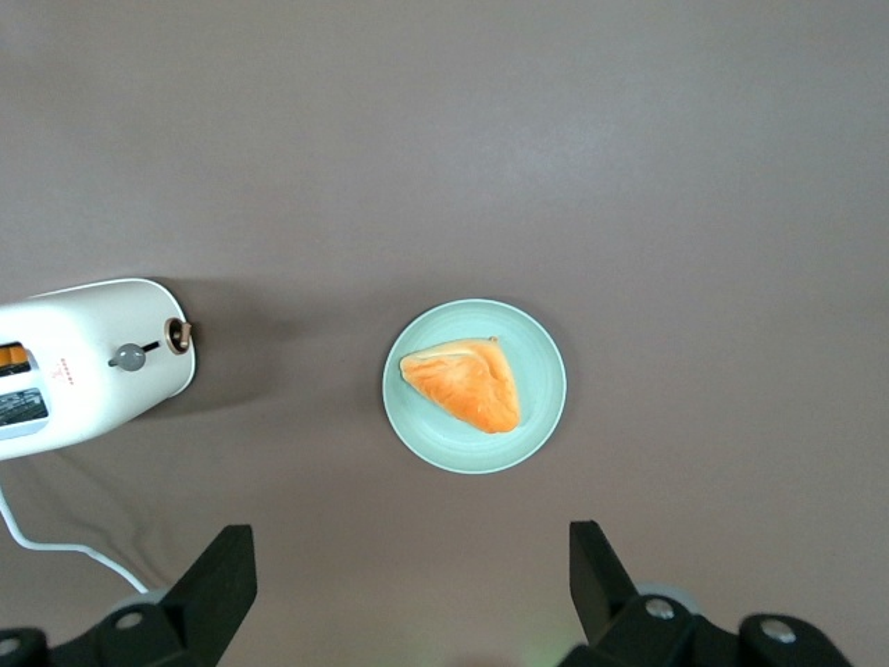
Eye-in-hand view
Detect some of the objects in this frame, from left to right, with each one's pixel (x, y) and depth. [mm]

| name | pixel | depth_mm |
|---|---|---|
| white toaster | [77, 364] | 438 |
| teal plate | [439, 439] | 607 |
| bread slice | [472, 380] | 559 |

